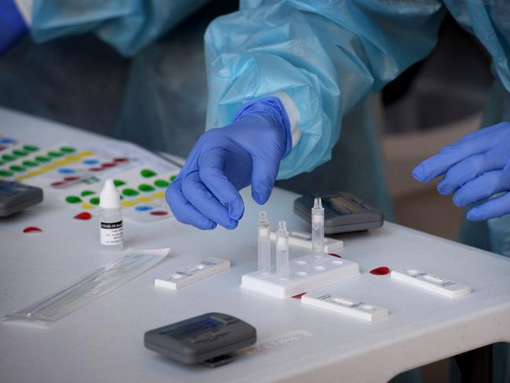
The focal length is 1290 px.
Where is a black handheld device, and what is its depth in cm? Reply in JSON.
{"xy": [202, 339], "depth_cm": 91.2}
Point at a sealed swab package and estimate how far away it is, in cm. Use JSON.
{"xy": [91, 286], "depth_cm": 104.9}
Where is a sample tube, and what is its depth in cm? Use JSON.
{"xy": [264, 244], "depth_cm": 104.4}
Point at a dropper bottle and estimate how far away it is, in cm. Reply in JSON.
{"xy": [111, 218], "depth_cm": 113.3}
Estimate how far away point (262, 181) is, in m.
1.104
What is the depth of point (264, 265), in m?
1.049
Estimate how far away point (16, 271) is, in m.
1.088
